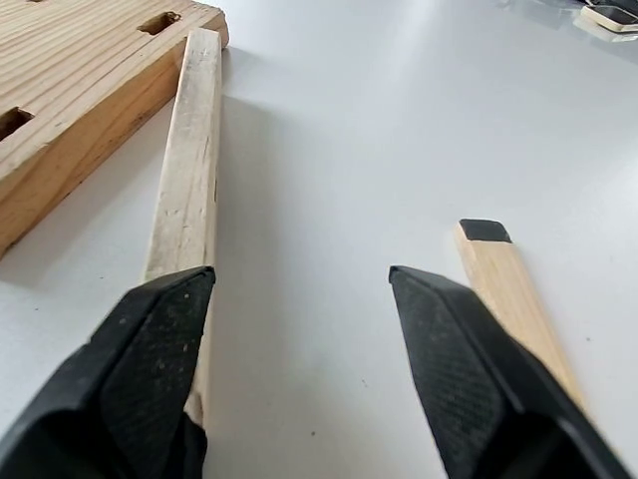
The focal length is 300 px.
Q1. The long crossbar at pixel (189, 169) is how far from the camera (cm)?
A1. 12.9

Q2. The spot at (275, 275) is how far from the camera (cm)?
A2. 13.1

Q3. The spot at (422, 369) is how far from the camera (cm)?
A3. 7.8

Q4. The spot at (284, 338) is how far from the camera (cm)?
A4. 11.6

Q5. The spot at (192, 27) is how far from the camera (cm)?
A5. 19.7

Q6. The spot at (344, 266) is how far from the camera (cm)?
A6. 14.0

